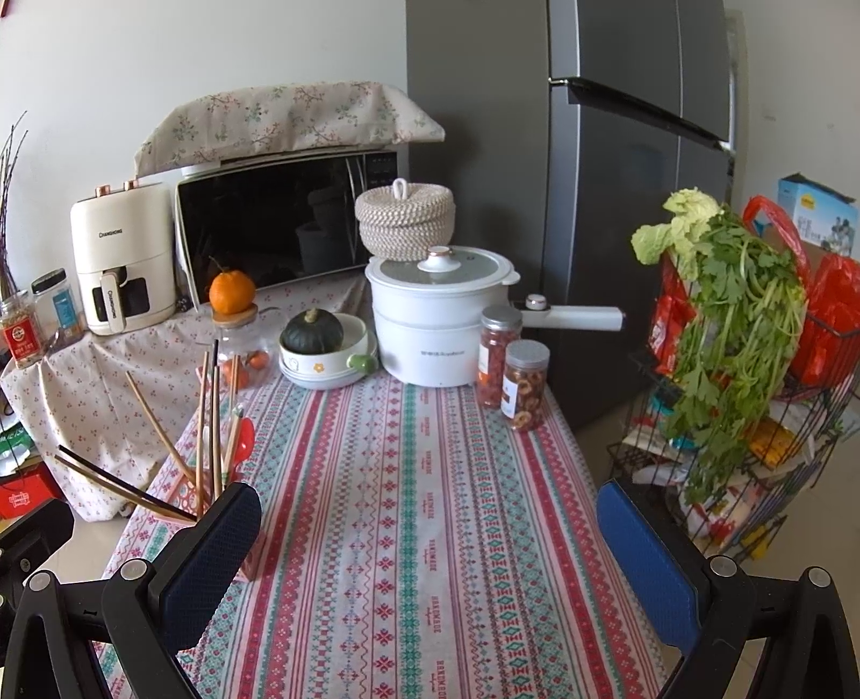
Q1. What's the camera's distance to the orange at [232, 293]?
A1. 59.4 cm.

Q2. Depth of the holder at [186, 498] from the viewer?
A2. 34.4 cm.

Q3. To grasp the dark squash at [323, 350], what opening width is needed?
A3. 10.5 cm.

